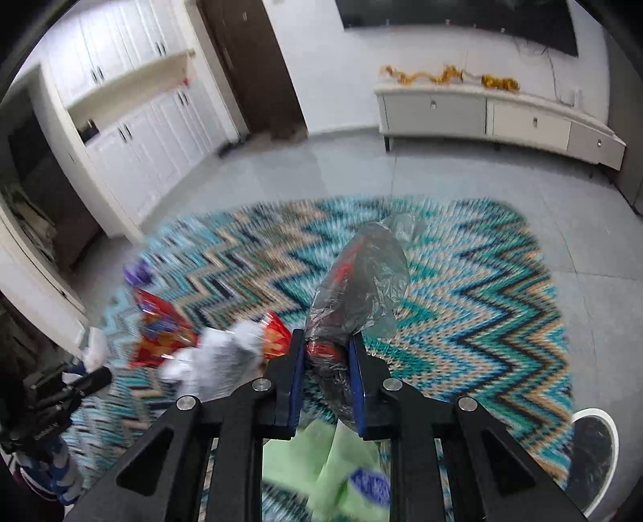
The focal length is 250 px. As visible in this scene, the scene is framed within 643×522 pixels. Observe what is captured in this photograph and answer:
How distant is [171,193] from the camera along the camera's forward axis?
1819mm

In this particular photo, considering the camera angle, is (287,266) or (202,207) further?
(202,207)

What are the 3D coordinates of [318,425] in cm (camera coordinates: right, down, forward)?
(-0.5, 8.2, 11.6)

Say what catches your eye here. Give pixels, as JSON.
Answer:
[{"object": "clear plastic wrapper", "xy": [357, 290]}]

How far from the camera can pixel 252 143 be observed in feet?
7.412

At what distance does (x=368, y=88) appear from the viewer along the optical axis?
130.1 cm

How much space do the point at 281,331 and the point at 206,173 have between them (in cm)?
247.3

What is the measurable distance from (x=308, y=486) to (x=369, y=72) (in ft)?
5.960

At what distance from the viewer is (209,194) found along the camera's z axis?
1.684m

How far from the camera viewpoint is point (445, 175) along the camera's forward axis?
109.0 cm

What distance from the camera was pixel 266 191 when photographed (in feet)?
4.668

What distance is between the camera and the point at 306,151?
66.38 inches

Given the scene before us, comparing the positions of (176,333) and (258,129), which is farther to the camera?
(258,129)

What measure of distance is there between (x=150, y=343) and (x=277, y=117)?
2.643m

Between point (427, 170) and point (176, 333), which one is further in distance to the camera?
point (427, 170)

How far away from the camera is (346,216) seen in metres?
0.271

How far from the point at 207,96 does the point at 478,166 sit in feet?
8.490

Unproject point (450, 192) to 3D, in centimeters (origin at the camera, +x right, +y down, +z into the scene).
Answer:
(57.1, -37.6, 99.5)
